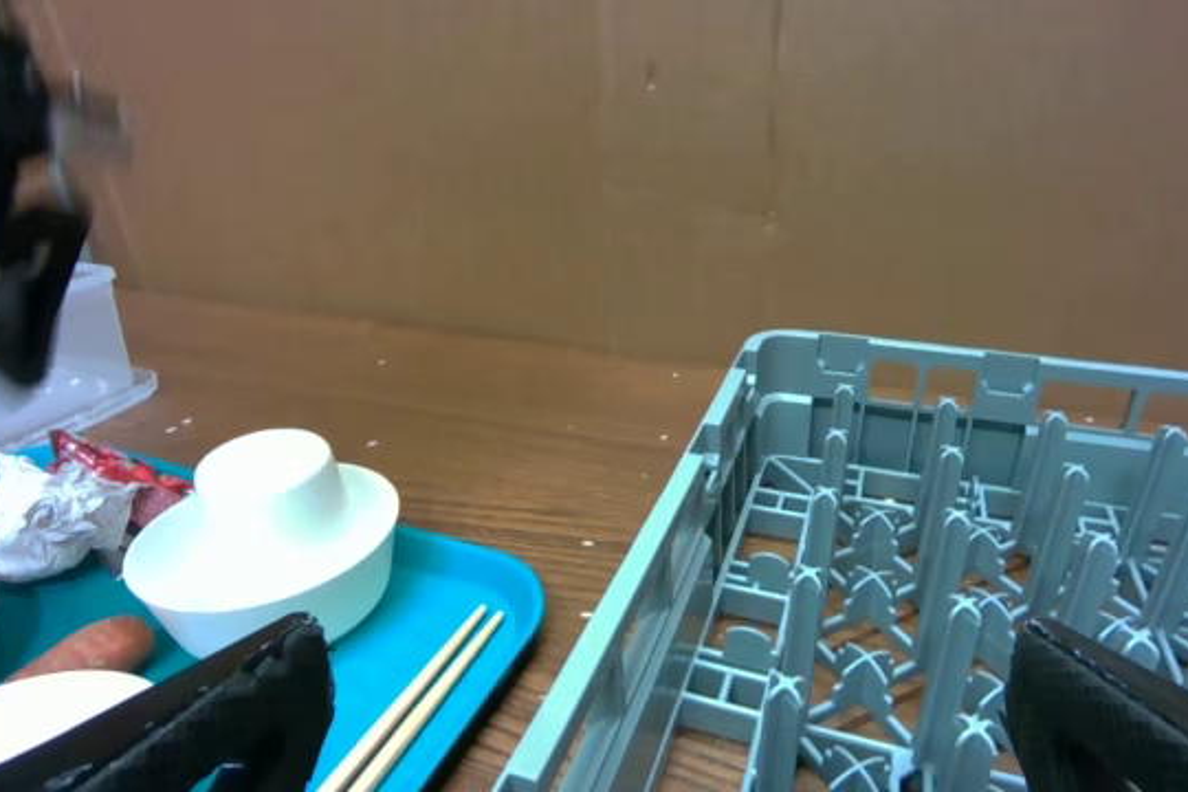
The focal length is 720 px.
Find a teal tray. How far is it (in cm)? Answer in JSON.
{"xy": [456, 575], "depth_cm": 38.6}
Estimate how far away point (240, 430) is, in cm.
53.9
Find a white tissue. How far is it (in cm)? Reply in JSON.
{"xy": [53, 515], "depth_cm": 36.8}
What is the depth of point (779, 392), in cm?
44.4
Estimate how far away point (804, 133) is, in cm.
54.5
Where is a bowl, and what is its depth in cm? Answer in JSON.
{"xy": [269, 548], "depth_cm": 31.9}
